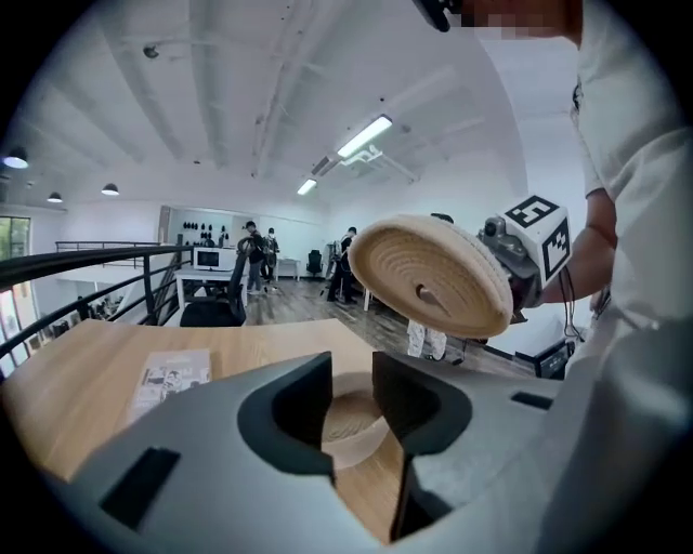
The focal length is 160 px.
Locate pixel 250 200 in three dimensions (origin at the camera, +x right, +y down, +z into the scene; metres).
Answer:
(-3.235, -2.406, 4.691)

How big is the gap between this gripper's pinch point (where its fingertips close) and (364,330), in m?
2.385

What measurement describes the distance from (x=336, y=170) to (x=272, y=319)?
366.0 centimetres

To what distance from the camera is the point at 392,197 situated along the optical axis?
11.319 ft

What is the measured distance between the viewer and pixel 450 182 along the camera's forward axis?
235.9 centimetres

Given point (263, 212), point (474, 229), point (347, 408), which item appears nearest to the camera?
point (347, 408)

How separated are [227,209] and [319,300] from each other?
14.016 ft

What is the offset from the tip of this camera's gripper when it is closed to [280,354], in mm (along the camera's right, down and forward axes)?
(-218, 200, 349)

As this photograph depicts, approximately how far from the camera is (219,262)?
1588 mm

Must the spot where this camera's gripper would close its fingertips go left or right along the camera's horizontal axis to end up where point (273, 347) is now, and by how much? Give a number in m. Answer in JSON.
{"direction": "left", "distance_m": 0.255}

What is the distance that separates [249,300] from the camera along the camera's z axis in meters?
2.974

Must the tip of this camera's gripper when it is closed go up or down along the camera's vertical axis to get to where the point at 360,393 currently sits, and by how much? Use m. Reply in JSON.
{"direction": "down", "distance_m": 0.240}

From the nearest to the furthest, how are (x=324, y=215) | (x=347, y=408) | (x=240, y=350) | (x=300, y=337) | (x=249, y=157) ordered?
(x=347, y=408), (x=240, y=350), (x=300, y=337), (x=249, y=157), (x=324, y=215)

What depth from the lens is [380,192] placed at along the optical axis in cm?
373.3

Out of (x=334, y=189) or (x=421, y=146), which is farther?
(x=334, y=189)

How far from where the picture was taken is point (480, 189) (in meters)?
1.966

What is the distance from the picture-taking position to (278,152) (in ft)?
10.871

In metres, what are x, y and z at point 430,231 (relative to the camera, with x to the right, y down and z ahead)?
(0.049, -0.025, 0.091)

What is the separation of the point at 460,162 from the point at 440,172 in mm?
418

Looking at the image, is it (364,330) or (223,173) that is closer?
(364,330)

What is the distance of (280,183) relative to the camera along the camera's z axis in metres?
4.989

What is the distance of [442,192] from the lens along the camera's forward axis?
8.244 feet

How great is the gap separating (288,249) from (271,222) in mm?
1103

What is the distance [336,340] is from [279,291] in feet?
12.074

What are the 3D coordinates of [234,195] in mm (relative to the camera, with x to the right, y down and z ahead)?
(-3712, -2544, 4406)

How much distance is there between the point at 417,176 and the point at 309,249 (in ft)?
13.851

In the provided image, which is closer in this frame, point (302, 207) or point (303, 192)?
point (303, 192)
